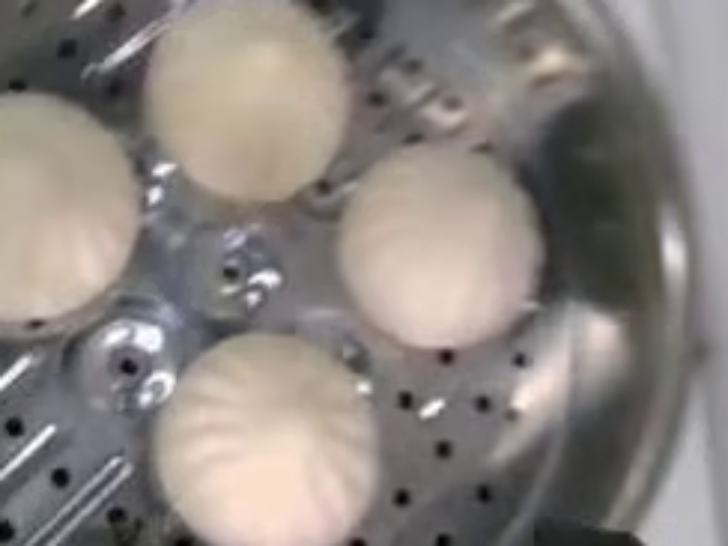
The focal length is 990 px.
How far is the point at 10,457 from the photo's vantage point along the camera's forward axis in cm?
33.7

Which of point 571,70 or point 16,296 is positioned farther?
point 571,70

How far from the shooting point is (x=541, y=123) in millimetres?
394

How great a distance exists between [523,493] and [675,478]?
0.770 ft

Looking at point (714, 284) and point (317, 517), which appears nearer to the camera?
point (317, 517)

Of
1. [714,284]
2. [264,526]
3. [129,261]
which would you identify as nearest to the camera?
[264,526]

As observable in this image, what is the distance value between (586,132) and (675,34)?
32.6 cm

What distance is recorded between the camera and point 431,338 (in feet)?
1.199

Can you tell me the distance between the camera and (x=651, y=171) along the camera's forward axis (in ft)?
1.194

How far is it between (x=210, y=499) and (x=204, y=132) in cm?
13.2

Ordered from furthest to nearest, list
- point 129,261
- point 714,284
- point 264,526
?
point 714,284 > point 129,261 > point 264,526

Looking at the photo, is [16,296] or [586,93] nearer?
[16,296]

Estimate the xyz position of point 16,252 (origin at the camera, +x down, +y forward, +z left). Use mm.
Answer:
(-7, 327, 117)

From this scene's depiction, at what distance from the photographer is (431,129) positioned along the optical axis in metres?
0.409

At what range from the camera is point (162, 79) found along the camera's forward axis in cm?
36.2

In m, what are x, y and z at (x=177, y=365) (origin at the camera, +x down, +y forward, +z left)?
(0.034, 0.362, 0.069)

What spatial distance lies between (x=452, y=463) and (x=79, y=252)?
6.22 inches

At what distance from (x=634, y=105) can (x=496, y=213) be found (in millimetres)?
64

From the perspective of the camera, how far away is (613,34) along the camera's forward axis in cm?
37.2

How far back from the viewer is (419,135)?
0.409m

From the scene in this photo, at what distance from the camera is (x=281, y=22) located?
36.3cm

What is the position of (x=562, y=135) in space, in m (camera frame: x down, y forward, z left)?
(-0.052, 0.389, -0.076)

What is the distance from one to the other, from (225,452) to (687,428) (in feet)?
1.142
